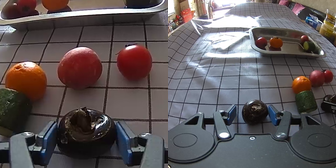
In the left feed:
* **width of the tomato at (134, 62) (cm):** 3.3
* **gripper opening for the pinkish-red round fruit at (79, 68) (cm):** 4.0
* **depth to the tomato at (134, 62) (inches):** 7.4
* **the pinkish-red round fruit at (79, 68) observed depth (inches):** 7.2
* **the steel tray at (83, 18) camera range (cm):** 25.9
